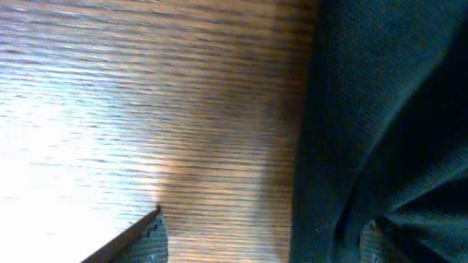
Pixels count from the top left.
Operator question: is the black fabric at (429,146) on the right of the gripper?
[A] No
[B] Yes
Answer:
[B]
